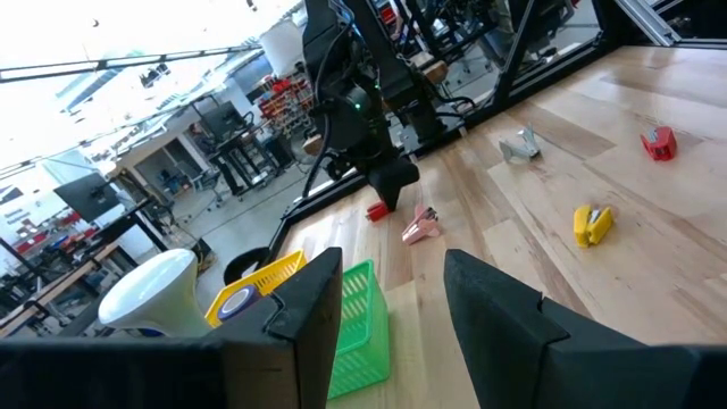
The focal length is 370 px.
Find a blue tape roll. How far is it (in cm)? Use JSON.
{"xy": [245, 295], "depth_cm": 51.3}
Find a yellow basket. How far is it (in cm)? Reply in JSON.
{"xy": [270, 276], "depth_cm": 53.3}
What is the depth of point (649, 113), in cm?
44.7
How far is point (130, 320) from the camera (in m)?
0.315
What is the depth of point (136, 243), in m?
3.620
